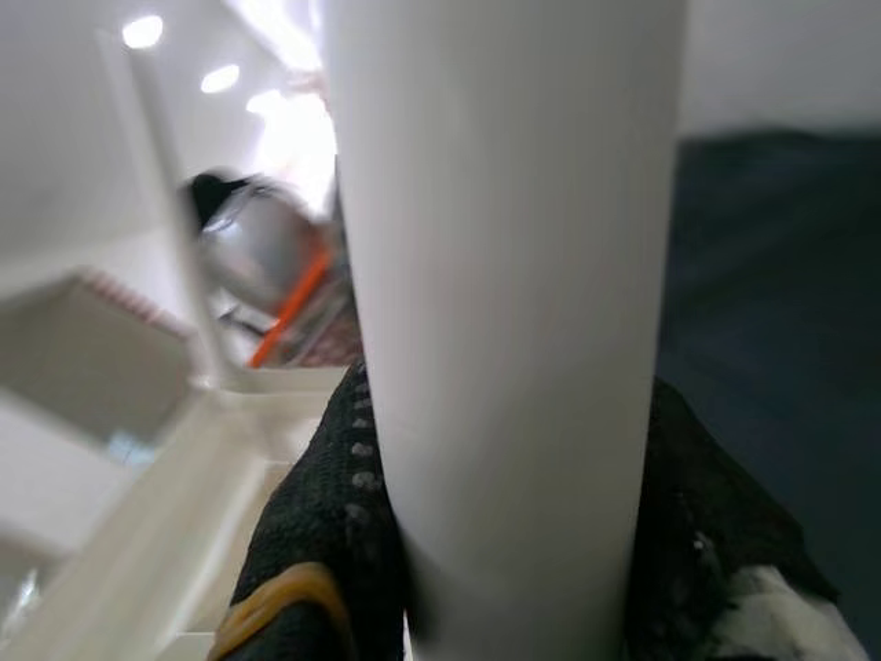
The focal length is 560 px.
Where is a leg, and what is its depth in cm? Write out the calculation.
Position in the image: (508, 316)
Opposite edges: (364, 330), (657, 330)
Size in pixels = 657 - 364 = 293 px
True size ~ 3.0 cm
Distance = focal length * true size / size in pixels = 560 * 3.0 / 293 = 5.7 cm
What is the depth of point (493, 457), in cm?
5.3
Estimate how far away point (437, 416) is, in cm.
5.4
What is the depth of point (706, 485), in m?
0.059
